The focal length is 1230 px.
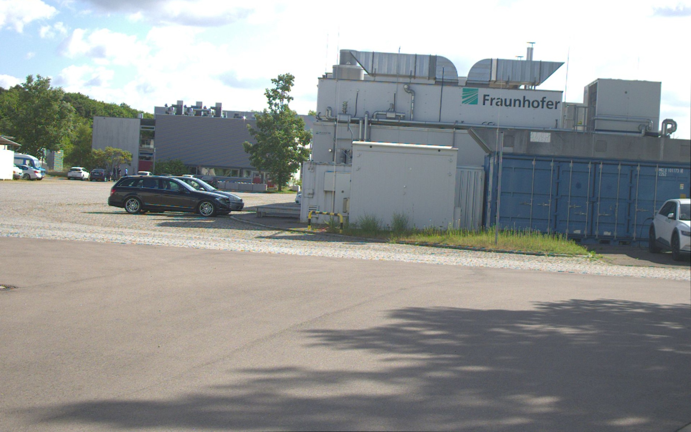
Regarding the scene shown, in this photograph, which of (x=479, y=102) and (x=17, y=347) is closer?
(x=17, y=347)

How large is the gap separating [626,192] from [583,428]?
29.5m

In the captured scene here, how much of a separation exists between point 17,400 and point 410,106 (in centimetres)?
3617

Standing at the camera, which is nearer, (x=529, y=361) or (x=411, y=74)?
(x=529, y=361)

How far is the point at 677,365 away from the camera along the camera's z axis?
10.8m

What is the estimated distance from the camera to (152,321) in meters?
11.6

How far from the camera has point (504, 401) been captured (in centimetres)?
872

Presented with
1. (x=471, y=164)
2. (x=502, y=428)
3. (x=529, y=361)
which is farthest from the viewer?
(x=471, y=164)

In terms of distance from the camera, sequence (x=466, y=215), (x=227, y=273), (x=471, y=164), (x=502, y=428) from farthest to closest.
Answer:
(x=471, y=164) → (x=466, y=215) → (x=227, y=273) → (x=502, y=428)

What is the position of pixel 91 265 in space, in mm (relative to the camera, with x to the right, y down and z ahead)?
(-3649, 780, 17893)

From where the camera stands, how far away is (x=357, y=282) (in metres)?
17.0

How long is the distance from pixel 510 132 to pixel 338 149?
26.4 feet

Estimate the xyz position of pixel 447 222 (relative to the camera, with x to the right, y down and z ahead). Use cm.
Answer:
(308, 33, 3628)

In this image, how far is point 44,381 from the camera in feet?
27.6

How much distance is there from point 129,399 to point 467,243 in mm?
24959

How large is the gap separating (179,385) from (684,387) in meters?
3.99

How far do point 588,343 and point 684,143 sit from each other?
25.9 m

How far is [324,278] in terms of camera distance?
56.3 feet

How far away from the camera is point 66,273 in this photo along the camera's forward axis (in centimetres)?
1621

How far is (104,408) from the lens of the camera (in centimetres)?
760

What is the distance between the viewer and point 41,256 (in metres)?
19.4

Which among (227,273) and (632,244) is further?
(632,244)

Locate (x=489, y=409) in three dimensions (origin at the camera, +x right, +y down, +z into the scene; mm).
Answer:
(997, 1341, 8401)
